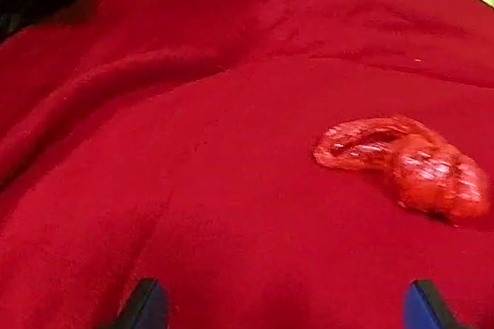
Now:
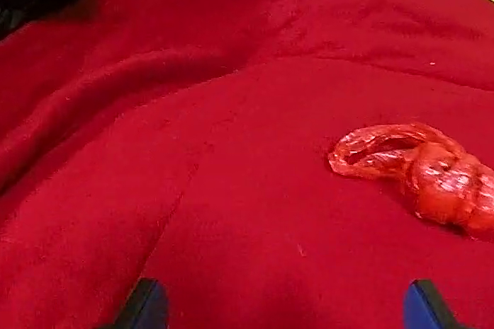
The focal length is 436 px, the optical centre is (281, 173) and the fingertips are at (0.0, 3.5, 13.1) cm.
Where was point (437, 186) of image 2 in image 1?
[418, 175]
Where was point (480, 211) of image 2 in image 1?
[461, 198]
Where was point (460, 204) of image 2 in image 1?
[441, 192]
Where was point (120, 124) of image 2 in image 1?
[117, 122]
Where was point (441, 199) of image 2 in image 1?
[422, 187]
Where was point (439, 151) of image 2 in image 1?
[420, 141]
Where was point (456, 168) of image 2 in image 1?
[436, 157]
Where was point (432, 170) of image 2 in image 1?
[413, 159]
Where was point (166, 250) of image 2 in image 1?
[163, 249]
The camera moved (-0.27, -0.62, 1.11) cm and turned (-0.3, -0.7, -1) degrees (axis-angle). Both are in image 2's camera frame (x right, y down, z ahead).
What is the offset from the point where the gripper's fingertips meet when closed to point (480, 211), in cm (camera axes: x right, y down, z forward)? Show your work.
In image 1: (461, 198)
Lens distortion: noticeable, but triangulation still works here
With the camera's turn undone = (461, 198) rotated by (0.3, 0.7, 1) degrees = (467, 199)
Parallax in x = 467 - 480 = -13 px
Pixels from centre = 467 - 281 = 186 px
Depth = (focal length * move right - pixels from centre * move ahead) / parallax = (436 * (-0.27) - 186 * 1.11) / (-13) = (-117.72 - 206.46) / (-13) = -324.18 / (-13) = 24.9 cm
Right of the camera: about 12.3 cm
Down from the camera: about 2.3 cm
From the fingertips = (right, down, depth) - fingertips = (12.3, 2.3, 24.9) - (0.0, 3.5, 13.1) = (12.3, -1.2, 11.8) cm
Is that point where the fingertips would close? no
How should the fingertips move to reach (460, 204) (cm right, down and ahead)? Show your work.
In image 1: (441, 192)
Lens distortion: too large to triangulate
Depth: about 25.7 cm
Right of the camera: about 11.2 cm
Down from the camera: about 1.9 cm
From the fingertips = (right, down, depth) - fingertips = (11.2, 1.9, 25.7) - (0.0, 3.5, 13.1) = (11.2, -1.6, 12.6) cm
Is that point where the fingertips would close? no
